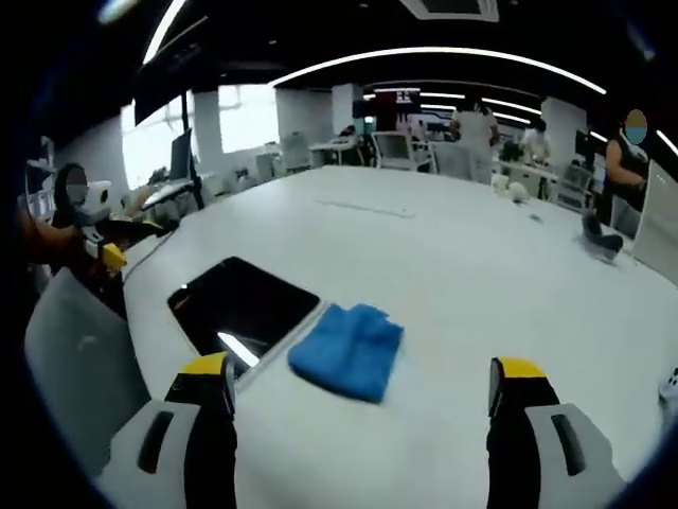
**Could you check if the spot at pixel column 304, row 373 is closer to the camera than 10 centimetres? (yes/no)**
no

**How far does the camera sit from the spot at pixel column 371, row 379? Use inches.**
6.9

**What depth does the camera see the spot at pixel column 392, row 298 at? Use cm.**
27.8

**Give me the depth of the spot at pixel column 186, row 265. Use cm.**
36.5

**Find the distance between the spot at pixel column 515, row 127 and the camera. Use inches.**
149.3

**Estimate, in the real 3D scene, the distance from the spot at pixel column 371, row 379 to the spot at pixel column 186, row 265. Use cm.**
41.5

